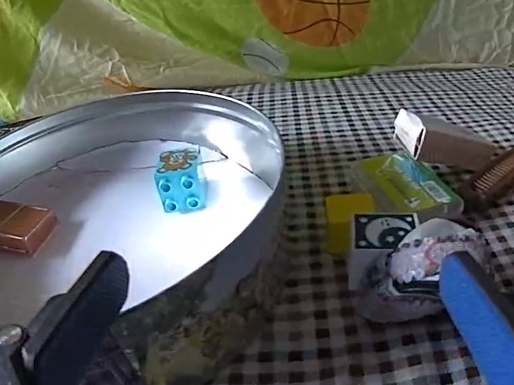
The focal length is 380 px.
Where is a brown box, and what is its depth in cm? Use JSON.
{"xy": [4, 225], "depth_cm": 21.7}
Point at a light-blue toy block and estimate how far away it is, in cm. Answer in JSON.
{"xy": [178, 181], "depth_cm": 24.7}
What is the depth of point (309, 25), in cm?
46.8
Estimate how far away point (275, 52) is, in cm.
49.6
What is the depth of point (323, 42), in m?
0.487
